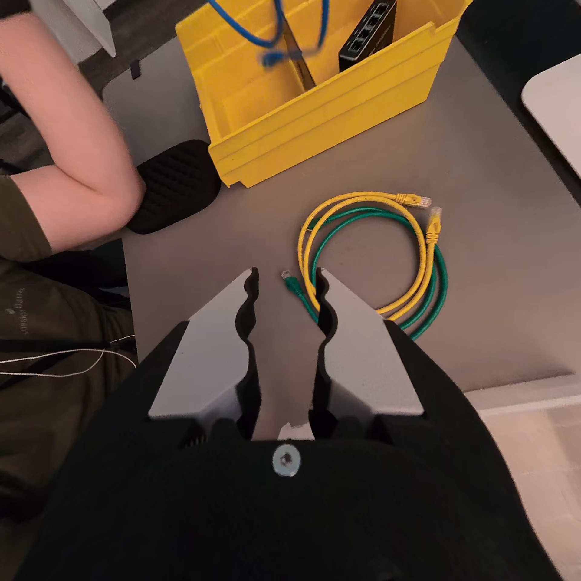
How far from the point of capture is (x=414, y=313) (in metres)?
0.276

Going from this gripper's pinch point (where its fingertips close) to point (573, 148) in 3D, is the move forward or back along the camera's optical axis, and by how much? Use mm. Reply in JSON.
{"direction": "forward", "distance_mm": 105}

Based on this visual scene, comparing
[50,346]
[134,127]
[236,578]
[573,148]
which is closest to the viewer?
[236,578]

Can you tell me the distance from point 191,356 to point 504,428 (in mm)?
308

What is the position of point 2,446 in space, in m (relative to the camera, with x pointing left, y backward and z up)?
(0.320, -0.271, -0.173)

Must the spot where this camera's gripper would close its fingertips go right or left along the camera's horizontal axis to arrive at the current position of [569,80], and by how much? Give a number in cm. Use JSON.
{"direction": "right", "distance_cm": 31.3}

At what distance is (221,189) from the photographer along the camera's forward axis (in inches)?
15.15

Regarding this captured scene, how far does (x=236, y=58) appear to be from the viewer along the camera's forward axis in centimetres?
37.0

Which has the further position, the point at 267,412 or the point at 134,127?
the point at 134,127

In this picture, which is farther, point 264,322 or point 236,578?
point 264,322

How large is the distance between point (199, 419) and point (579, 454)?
34.2 centimetres

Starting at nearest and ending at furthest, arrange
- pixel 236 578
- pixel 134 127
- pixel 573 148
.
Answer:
pixel 236 578 < pixel 573 148 < pixel 134 127

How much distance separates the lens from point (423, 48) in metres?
0.244

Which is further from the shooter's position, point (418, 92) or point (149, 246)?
point (149, 246)

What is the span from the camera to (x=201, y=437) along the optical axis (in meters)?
0.065

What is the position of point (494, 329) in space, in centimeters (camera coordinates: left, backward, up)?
(-21.3, -25.4, -4.0)

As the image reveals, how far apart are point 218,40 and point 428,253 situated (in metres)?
0.413

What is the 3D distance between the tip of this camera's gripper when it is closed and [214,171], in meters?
0.303

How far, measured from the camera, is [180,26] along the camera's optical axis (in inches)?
12.83

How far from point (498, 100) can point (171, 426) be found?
1.471 feet

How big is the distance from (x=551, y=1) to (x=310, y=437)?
58.7cm

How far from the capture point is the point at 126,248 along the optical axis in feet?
1.368

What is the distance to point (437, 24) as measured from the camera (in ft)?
0.839

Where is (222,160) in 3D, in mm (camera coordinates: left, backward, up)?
(83, -296, 158)

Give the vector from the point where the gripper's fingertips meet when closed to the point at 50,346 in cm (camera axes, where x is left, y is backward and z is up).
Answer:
(33.6, -18.8, -9.0)

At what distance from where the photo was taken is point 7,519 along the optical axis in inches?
9.68

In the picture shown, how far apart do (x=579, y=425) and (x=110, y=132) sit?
617mm
